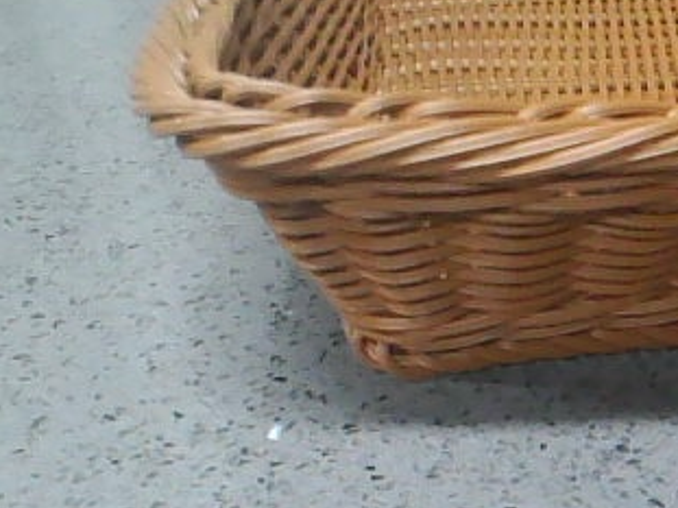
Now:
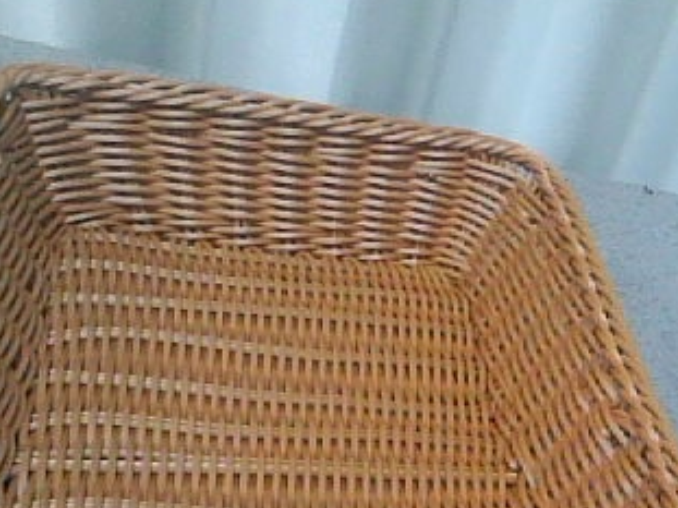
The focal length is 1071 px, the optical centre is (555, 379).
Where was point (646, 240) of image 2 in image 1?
out of view
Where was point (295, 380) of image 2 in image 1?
[632, 32]
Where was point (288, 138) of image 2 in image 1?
out of view
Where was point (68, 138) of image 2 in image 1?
out of view
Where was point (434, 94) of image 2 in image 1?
out of view
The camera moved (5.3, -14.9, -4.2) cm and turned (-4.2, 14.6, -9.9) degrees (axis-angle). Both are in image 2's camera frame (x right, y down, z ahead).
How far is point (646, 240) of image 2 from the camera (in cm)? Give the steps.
Match in image 1: out of view, so can't triangulate
Estimated depth: about 60.0 cm
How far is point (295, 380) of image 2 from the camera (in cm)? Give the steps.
Match in image 1: (632, 32)
Lens distortion: small
Corrected for the turn = (632, 32) rotated by (4.2, -14.6, 9.9) degrees = (425, -65)
Shift in y = -65 - 380 = -445 px
Pixels from centre = -65 - 379 = -444 px
Depth = (focal length * move down - pixels from centre * move ahead) / shift = (1071 * (-14.9) - (-444) * (-4.2)) / (-445) = (-15957.9 - 1864.8) / (-445) = -17822.7 / (-445) = 40.1 cm
